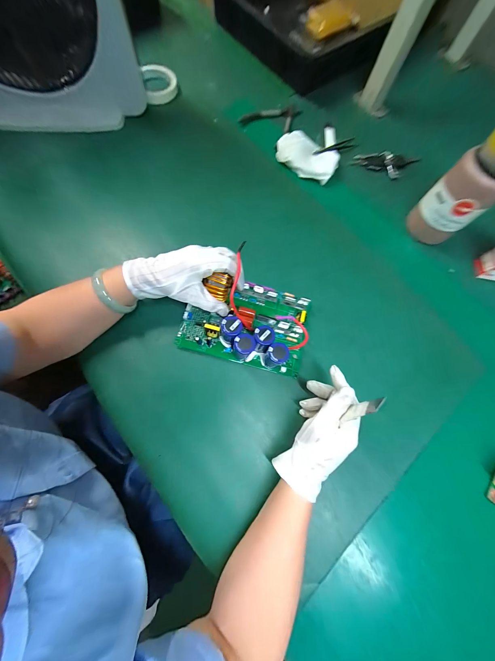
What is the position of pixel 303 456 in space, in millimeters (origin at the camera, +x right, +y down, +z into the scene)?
(68, 151, 285)

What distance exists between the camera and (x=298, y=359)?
38.1 cm

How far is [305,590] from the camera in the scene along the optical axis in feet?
0.985

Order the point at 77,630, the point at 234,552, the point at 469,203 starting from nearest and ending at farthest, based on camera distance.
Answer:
the point at 77,630 → the point at 234,552 → the point at 469,203

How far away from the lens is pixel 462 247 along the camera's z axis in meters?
0.477

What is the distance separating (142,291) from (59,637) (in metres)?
0.320

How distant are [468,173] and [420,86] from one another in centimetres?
49.9

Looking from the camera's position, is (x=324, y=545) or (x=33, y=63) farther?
(x=33, y=63)

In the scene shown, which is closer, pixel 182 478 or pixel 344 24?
pixel 182 478

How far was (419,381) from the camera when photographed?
1.283ft

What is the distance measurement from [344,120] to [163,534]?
2.994 ft

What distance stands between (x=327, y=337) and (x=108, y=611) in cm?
39.7

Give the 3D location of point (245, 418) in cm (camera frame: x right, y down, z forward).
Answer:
(-0.3, 13.4, 36.0)

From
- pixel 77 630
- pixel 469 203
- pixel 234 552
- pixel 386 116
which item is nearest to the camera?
pixel 77 630

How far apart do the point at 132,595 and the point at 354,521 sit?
273 millimetres

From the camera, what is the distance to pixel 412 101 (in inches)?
25.00

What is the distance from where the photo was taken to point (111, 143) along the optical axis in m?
0.497

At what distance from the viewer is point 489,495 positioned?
34.8 centimetres

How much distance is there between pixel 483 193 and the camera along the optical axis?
37.1 cm

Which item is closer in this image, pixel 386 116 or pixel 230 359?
pixel 230 359

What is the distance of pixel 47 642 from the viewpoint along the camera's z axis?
171mm

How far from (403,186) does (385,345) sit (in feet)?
1.214

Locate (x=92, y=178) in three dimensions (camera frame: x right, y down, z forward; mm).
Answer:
(-354, -345, 542)
